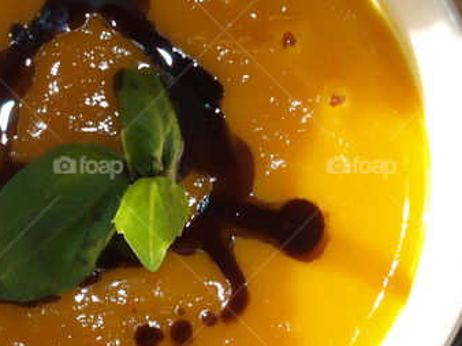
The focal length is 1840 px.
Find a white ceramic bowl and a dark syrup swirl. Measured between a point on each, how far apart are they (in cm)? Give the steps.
White ceramic bowl: pixel (444, 159), depth ~ 32.0 cm
Dark syrup swirl: pixel (192, 118), depth ~ 31.8 cm
Difference in the image plane ~ 4.5 cm
Depth difference = 32.0 - 31.8 = 0.2 cm
Distance = sqrt(difference in the image plane**2 + depth difference**2) = sqrt(4.5**2 + 0.2**2) = 4.5 cm
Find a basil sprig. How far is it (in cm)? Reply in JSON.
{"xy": [89, 201], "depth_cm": 31.2}
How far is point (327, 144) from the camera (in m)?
0.32
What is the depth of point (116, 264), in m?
0.32
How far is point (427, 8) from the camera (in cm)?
31.2
